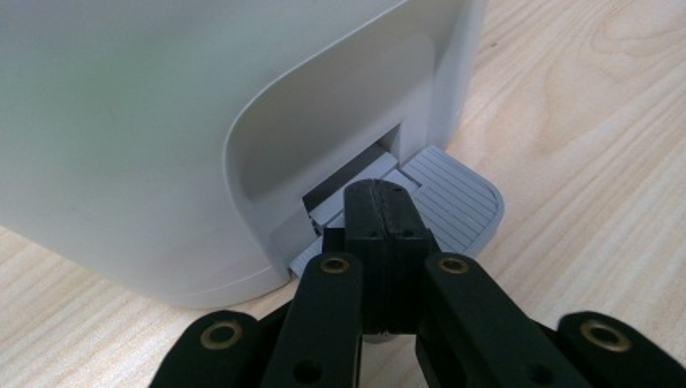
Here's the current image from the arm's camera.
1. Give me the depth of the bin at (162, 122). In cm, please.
~5.3cm
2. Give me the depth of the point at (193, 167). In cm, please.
~6.2cm
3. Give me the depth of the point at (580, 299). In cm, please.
~10.6cm
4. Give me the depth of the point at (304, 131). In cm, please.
~7.6cm
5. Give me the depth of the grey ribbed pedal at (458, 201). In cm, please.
~11.9cm
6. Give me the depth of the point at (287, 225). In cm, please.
~9.4cm
